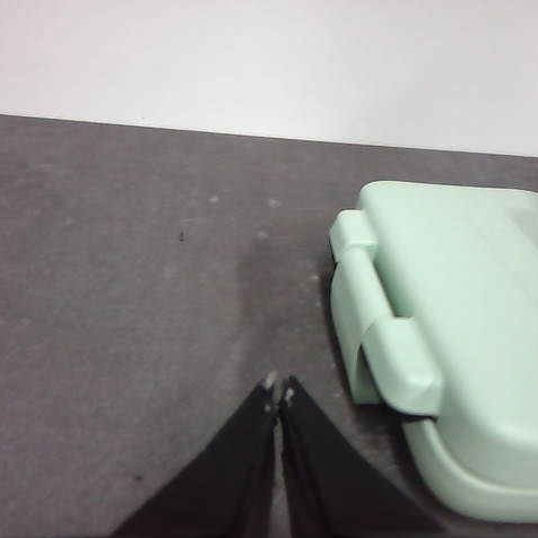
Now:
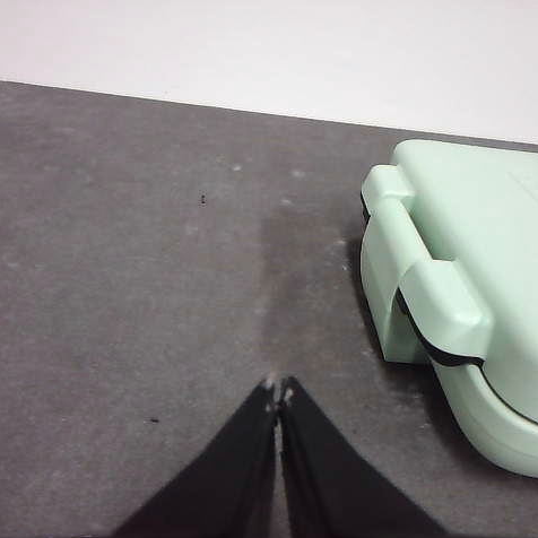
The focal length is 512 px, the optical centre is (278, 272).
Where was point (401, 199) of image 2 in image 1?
[365, 248]
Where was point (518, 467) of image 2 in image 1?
[470, 512]
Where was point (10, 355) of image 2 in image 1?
[1, 419]
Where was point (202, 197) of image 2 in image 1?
[181, 234]
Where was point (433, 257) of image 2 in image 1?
[393, 312]
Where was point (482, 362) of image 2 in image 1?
[435, 419]
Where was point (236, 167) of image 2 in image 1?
[213, 199]
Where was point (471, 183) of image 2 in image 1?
[431, 230]
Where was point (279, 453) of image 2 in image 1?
on the gripper
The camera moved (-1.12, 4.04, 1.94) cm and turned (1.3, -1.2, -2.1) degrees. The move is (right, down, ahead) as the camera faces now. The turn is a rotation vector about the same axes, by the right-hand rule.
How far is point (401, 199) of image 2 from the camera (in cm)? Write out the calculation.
In image 1: (365, 248)
Lens distortion: small
Corrected for the turn = (365, 248) rotated by (-1.3, 1.2, 2.1) degrees = (377, 263)
Disparity in y = 263 - 199 = 64 px
Pixels from centre = 263 - 272 = -9 px
Depth = (focal length * move down - pixels from centre * move ahead) / disparity = (512 * 4.04 - (-9) * 1.94) / 64 = (2068.48 - (-17.46)) / 64 = 2085.94 / 64 = 32.6 cm
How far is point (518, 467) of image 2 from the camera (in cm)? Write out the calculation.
In image 1: (470, 512)
Lens distortion: small
Corrected for the turn = (470, 512) rotated by (-1.3, 1.2, 2.1) degrees = (475, 536)
Disparity in y = 536 - 467 = 69 px
Pixels from centre = 536 - 272 = 264 px
Depth = (focal length * move down - pixels from centre * move ahead) / disparity = (512 * 4.04 - 264 * 1.94) / 69 = (2068.48 - 512.16) / 69 = 1556.32 / 69 = 22.6 cm
